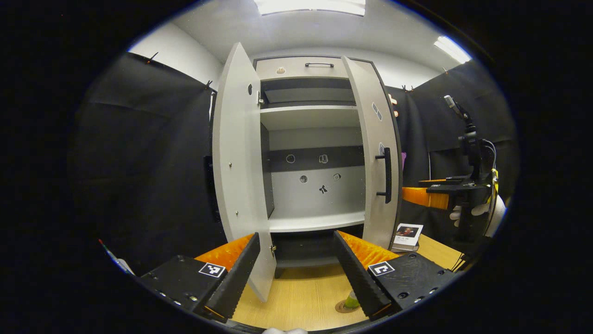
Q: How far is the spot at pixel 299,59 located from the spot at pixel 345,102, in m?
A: 0.367 m
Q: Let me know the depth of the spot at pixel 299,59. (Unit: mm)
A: 429 mm
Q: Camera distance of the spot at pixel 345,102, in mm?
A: 693 mm
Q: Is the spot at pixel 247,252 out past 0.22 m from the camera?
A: nope
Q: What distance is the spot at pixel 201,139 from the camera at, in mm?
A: 866 mm
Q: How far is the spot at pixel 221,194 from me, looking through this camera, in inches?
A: 7.9 in
